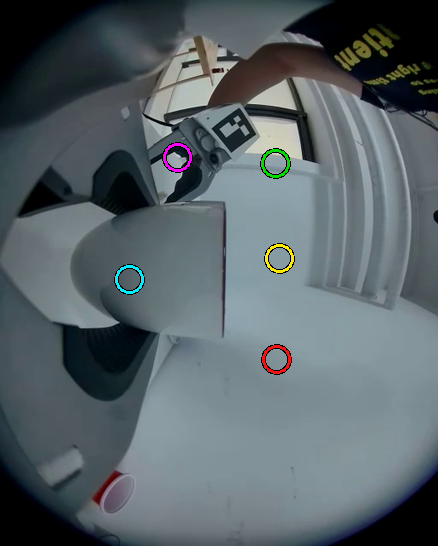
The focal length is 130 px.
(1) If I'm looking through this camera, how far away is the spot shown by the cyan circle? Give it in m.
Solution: About 0.049 m.
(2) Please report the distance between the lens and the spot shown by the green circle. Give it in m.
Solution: Its depth is about 0.789 m.
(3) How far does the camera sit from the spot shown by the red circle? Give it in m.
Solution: I'd say 0.337 m.
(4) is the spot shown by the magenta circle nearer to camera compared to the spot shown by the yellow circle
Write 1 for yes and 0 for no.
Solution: 1
